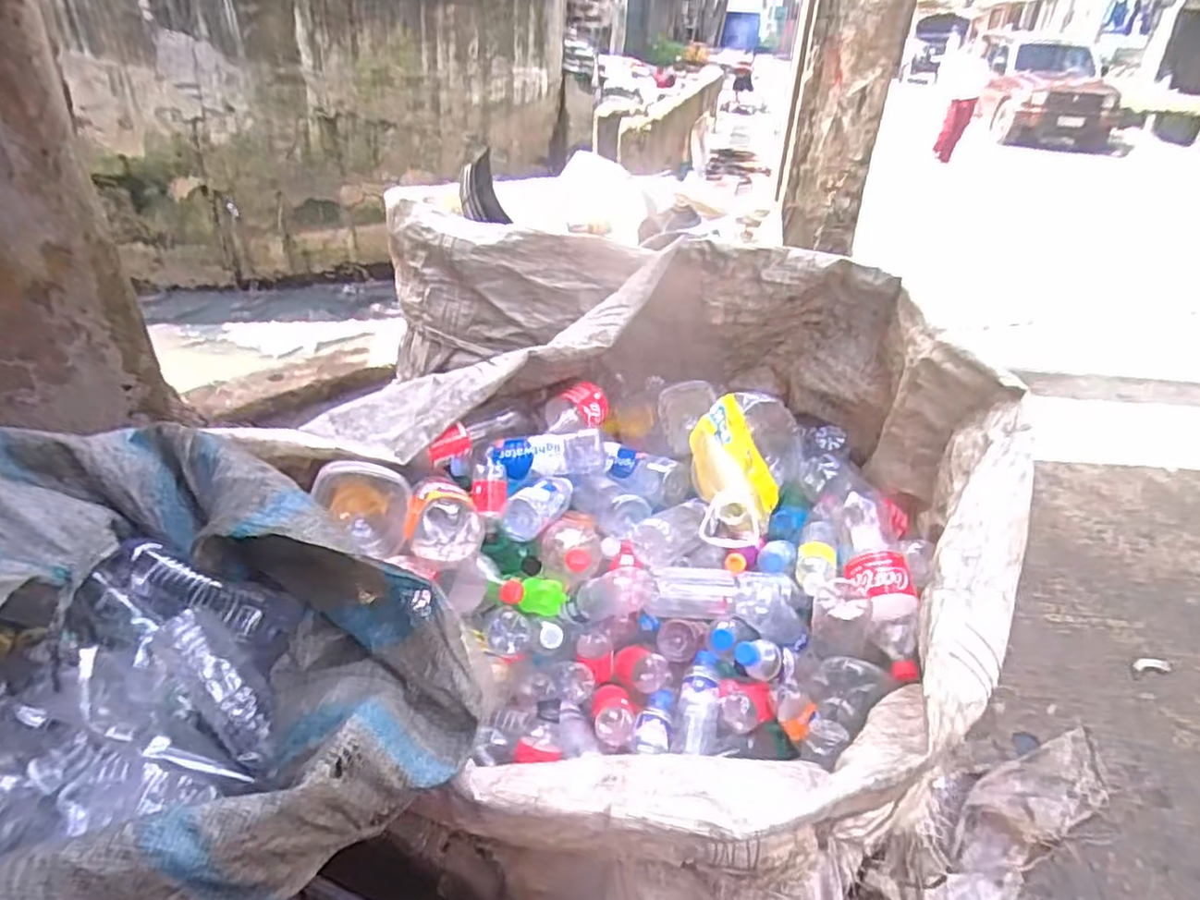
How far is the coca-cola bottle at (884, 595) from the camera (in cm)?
104.8
